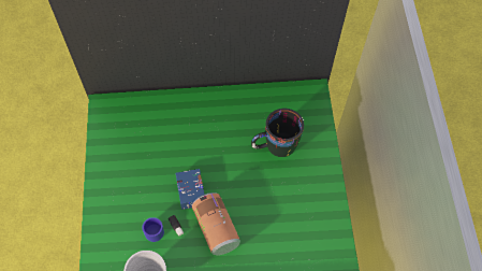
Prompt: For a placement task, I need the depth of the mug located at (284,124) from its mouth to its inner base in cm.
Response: 8

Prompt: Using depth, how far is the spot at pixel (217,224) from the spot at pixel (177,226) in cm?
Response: 10

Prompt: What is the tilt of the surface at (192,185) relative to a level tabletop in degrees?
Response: 0

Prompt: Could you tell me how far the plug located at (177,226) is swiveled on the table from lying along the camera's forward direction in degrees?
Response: 31

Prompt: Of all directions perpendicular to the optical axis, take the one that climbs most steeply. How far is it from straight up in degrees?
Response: 59

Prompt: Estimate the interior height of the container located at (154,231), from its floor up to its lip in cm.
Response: 3

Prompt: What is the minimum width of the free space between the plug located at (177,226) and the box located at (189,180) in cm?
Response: 2

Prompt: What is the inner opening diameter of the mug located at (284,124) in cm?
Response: 7

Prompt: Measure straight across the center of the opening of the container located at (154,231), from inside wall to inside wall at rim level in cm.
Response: 4

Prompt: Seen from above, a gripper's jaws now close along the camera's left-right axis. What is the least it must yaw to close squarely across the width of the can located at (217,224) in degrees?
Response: 24

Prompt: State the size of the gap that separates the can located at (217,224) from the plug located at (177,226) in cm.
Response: 4

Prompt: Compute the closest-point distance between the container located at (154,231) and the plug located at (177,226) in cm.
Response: 2

